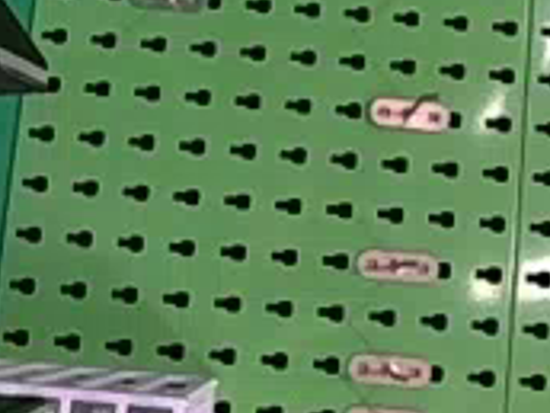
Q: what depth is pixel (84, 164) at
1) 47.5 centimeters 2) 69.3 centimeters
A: 2) 69.3 centimeters
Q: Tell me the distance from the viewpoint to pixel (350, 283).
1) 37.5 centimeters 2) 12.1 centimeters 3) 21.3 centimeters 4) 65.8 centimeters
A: 4) 65.8 centimeters
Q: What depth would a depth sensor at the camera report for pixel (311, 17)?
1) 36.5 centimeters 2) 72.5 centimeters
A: 2) 72.5 centimeters
